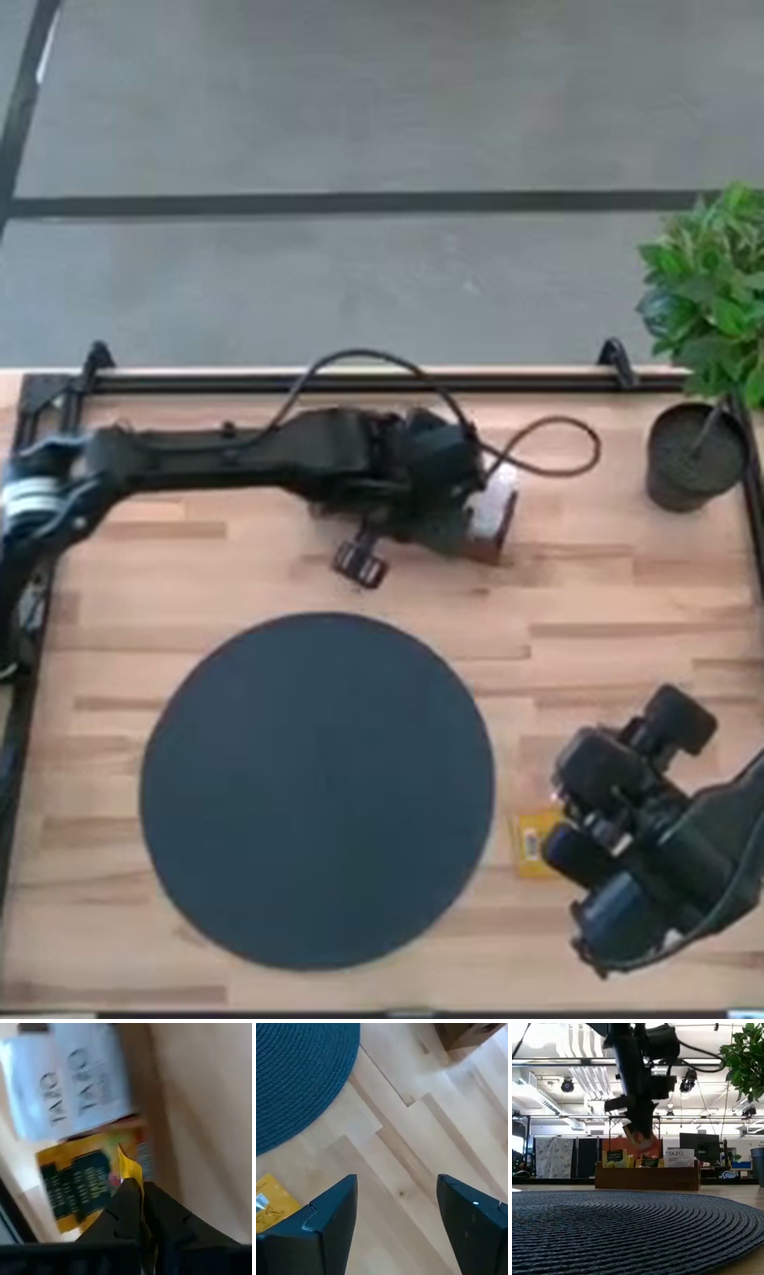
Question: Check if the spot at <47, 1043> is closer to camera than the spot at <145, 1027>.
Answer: Yes

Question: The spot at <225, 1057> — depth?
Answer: The camera is 18.4 cm from the spot at <225, 1057>.

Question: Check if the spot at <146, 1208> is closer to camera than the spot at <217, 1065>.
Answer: Yes

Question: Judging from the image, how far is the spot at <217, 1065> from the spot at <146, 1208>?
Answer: About 14.4 cm.

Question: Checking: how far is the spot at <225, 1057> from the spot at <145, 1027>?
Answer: The distance is about 6.6 cm.

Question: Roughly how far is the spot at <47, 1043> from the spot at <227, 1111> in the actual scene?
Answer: My estimate is 13.8 cm.

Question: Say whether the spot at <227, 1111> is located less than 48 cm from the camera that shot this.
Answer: Yes

